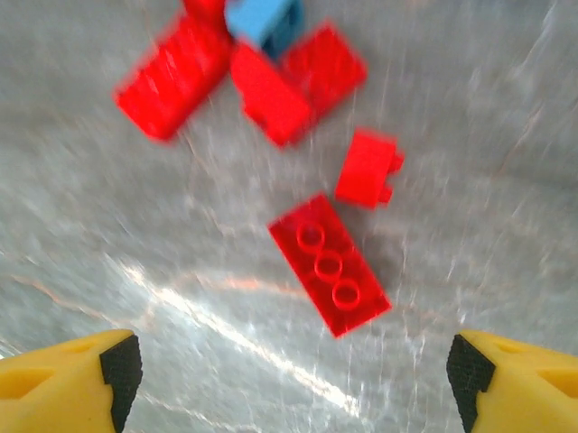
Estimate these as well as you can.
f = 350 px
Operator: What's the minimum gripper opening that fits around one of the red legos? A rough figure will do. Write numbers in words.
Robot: Three centimetres.
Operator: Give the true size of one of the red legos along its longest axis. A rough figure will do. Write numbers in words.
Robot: Six centimetres.
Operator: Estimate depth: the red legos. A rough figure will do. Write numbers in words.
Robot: Eighteen centimetres.
